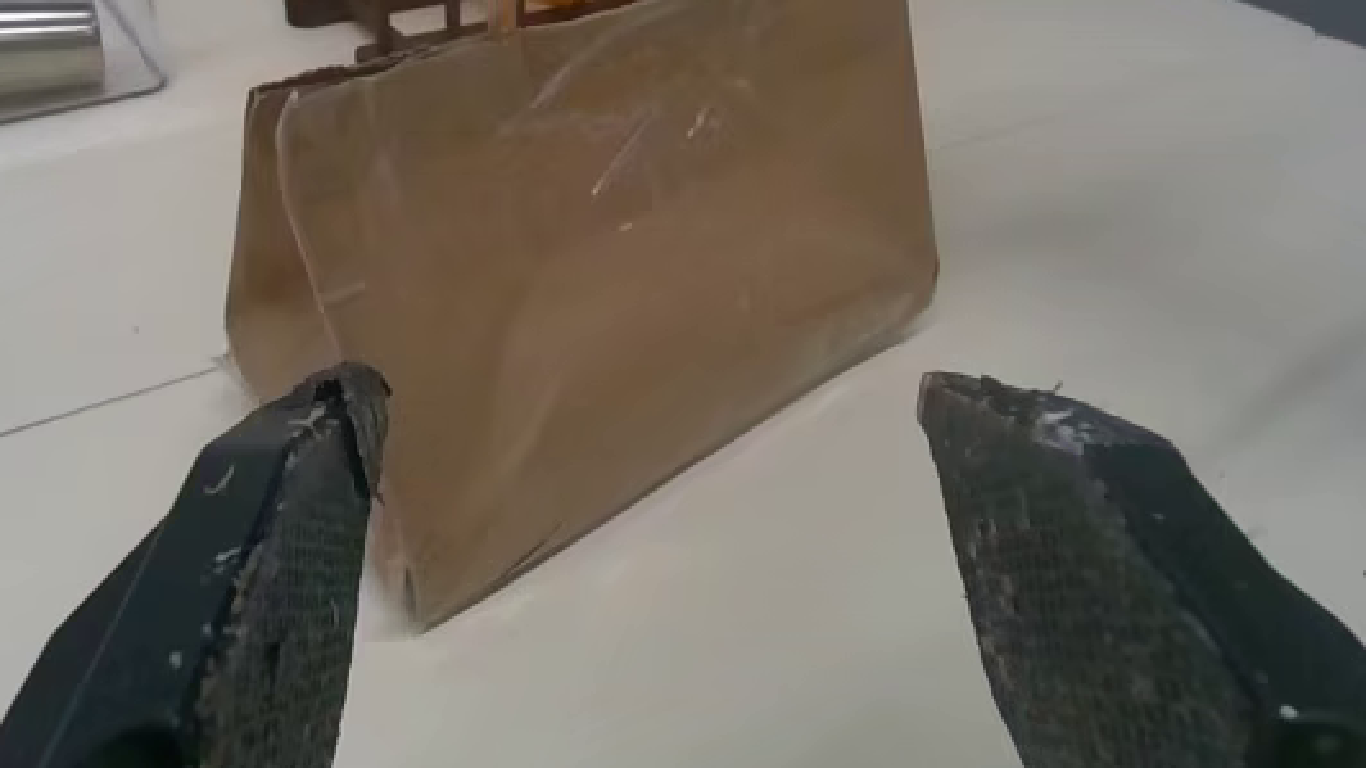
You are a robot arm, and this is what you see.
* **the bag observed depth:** 260 millimeters
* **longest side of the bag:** 219 millimeters
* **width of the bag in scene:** 130 millimeters
